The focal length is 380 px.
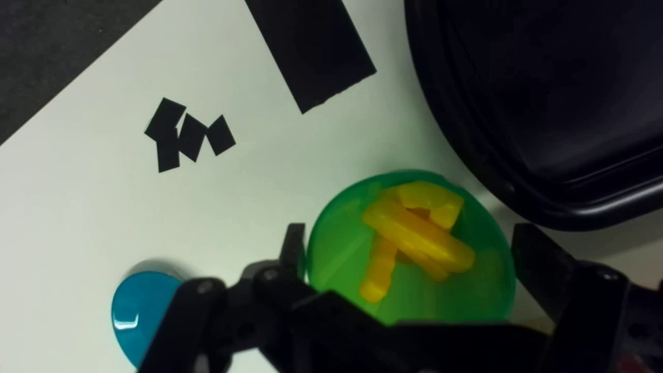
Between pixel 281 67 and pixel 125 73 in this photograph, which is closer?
pixel 281 67

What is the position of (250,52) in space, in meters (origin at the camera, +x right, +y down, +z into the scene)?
(-0.049, -0.079, 0.223)

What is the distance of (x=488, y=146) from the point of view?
0.168 m

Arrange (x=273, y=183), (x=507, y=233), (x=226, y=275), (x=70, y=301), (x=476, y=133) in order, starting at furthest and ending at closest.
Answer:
(x=70, y=301)
(x=226, y=275)
(x=273, y=183)
(x=507, y=233)
(x=476, y=133)

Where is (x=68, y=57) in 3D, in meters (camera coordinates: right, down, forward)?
(-0.817, -0.399, 1.172)

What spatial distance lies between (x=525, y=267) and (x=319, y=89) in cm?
13.9

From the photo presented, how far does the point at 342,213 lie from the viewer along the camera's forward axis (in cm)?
18.1

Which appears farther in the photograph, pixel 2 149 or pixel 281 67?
pixel 2 149

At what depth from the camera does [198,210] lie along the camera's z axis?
261 millimetres

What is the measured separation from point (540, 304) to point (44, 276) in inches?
14.61

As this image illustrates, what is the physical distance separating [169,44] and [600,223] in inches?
9.94

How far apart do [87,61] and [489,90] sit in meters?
1.311

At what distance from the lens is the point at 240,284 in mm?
118

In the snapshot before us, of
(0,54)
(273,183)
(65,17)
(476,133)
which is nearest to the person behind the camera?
(476,133)

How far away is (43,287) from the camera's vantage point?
0.326m

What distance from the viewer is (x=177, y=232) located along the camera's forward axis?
0.887 feet

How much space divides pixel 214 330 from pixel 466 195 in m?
0.126

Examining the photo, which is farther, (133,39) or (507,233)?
(133,39)

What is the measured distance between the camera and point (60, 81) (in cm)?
120.0

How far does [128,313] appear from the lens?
29.5 cm

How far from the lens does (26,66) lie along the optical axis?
4.029ft

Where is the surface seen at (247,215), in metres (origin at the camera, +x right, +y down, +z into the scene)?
(-0.056, 0.019, 0.250)

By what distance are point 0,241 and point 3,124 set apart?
1331 millimetres
